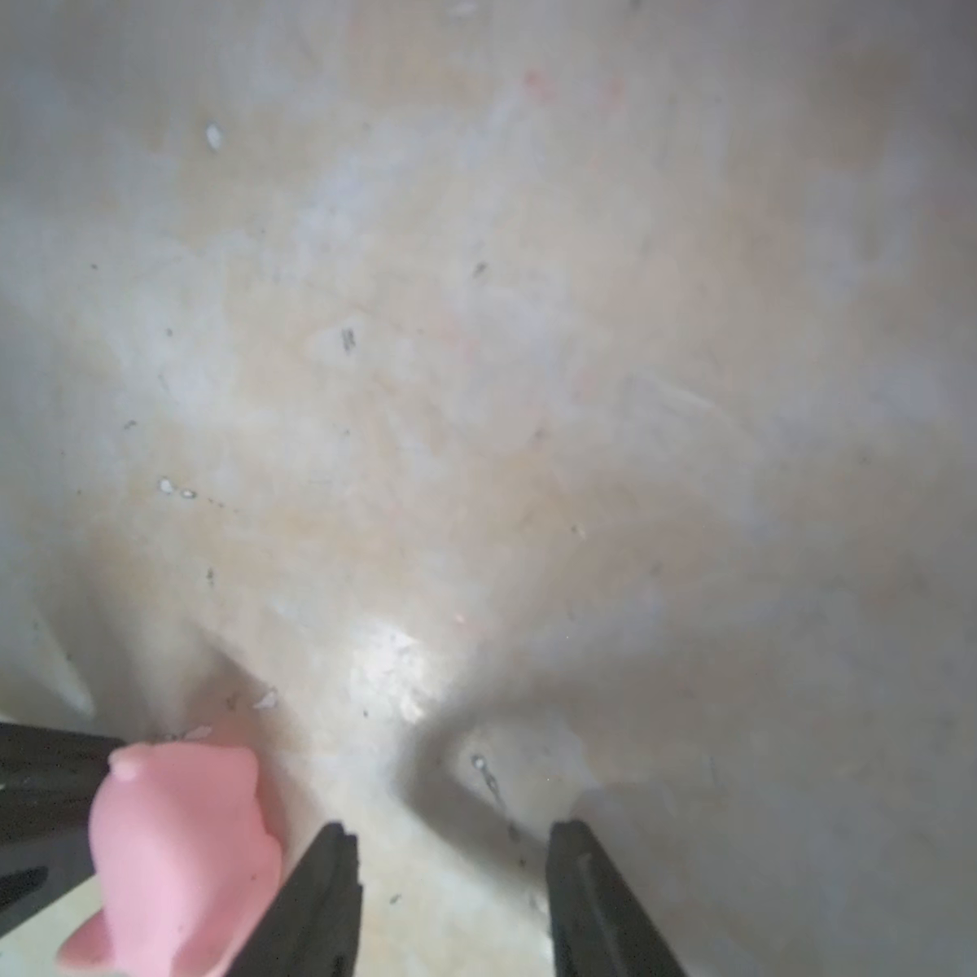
### Tell me how the hand must move, in its own frame, to be at the pink pig. Reply in plain English.
Expressed in the hand's own frame, the displacement to the pink pig is 5.3 cm left, 0.7 cm down and 0.1 cm back.

